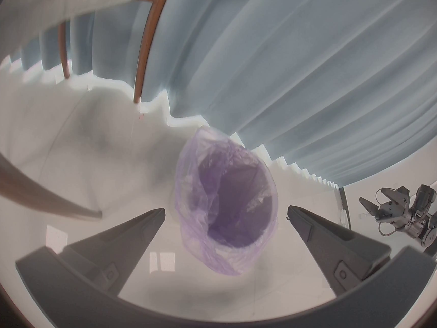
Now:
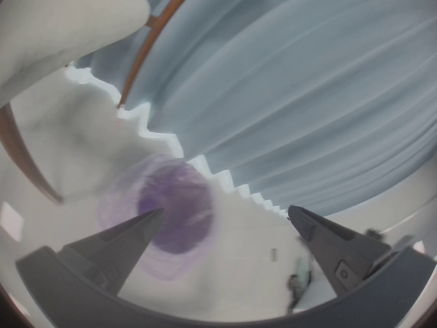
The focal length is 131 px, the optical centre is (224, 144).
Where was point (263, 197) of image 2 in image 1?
[299, 167]
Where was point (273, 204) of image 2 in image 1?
[310, 173]
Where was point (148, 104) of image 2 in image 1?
[166, 91]
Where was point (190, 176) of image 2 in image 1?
[241, 157]
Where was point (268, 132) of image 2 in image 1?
[308, 94]
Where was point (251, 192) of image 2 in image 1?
[288, 163]
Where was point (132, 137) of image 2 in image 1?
[160, 130]
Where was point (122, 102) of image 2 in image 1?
[139, 95]
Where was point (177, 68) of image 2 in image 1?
[194, 40]
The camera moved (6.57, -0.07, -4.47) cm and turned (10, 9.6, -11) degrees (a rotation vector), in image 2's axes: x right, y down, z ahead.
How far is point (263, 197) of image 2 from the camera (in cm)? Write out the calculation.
Same point in image 1: (299, 167)
Lens distortion: too large to triangulate
Depth by eye ≈ 102.4 cm
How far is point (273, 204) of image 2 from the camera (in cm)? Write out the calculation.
Same point in image 1: (310, 173)
Lens distortion: too large to triangulate
Depth by eye ≈ 113.6 cm
